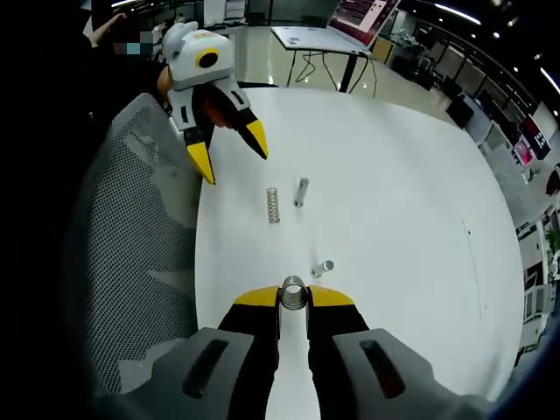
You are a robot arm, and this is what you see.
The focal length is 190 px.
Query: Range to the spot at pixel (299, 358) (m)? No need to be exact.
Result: 0.18 meters.
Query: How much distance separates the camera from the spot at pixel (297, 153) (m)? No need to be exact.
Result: 0.34 meters.
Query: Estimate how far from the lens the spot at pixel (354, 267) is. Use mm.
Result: 245 millimeters.
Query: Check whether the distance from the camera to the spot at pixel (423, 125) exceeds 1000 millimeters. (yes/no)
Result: No.
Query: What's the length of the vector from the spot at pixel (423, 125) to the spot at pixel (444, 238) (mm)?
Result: 432 millimeters.
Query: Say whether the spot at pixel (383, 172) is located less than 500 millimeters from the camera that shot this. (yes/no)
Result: Yes.
